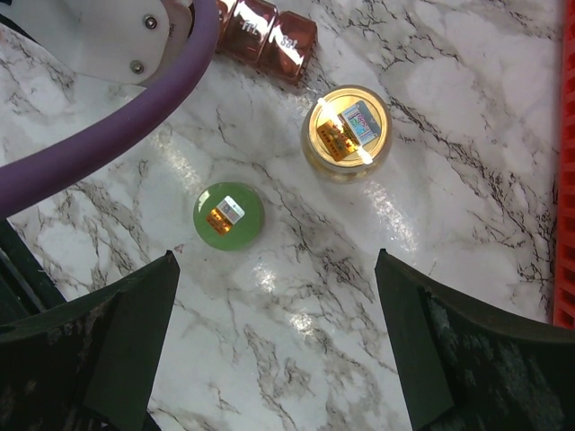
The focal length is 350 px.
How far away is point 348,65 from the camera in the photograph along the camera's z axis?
9.85 inches

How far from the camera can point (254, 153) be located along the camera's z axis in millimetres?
263

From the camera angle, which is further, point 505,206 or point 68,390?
point 505,206

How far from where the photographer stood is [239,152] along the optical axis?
0.866ft

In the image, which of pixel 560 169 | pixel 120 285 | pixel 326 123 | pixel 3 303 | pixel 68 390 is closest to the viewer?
pixel 68 390

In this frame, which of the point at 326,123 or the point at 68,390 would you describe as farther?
the point at 326,123

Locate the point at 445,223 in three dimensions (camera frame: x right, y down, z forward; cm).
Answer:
(11.2, 0.4, 25.2)

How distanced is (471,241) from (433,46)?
140 mm

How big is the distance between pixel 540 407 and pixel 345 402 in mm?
244

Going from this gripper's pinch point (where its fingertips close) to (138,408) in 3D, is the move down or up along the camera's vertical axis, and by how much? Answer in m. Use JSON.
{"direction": "down", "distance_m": 0.041}

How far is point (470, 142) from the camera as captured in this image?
0.246 metres

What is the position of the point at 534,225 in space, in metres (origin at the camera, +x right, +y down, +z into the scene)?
(0.172, 0.006, 0.246)

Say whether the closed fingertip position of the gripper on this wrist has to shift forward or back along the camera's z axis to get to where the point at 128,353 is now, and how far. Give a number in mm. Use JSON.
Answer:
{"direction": "back", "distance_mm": 45}

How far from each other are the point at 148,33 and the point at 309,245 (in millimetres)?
170

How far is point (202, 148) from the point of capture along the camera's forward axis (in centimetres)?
26.7

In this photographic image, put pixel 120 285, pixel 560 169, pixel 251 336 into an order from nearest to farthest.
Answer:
pixel 120 285 → pixel 560 169 → pixel 251 336

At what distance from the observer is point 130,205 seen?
0.909ft

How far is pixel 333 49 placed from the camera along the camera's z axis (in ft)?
0.821

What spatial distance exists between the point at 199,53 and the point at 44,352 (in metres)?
0.086

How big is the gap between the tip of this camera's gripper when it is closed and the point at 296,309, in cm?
13.1

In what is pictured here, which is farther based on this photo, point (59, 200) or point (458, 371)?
point (59, 200)

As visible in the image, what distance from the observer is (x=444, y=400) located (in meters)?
0.084

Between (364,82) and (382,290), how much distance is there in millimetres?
167

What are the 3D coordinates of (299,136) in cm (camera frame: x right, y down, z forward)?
(0.7, -5.9, 25.8)

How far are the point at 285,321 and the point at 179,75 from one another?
21.4 centimetres

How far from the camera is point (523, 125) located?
24.1 centimetres

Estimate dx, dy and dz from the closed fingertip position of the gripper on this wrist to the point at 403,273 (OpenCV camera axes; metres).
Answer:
(0.044, -0.001, -0.033)
